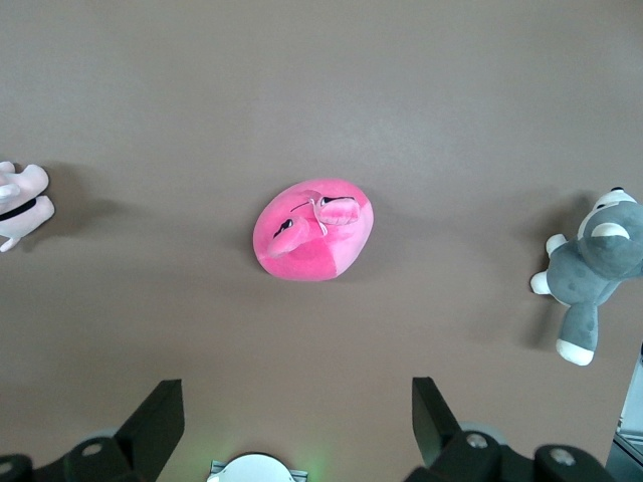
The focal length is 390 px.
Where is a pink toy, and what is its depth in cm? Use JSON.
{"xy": [313, 228], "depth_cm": 51.6}
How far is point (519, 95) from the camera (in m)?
0.642
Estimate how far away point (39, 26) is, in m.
0.599
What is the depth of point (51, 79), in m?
0.613
